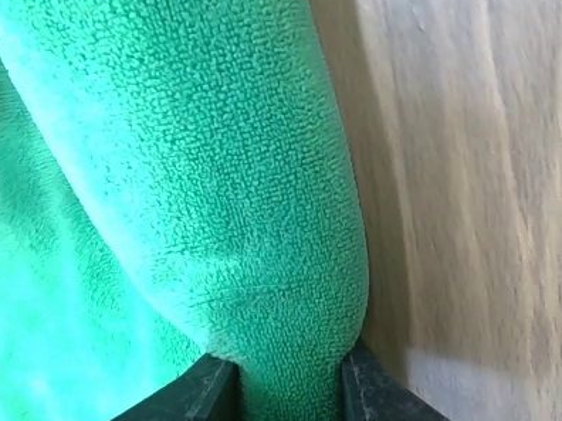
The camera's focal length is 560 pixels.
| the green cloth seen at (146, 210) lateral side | left |
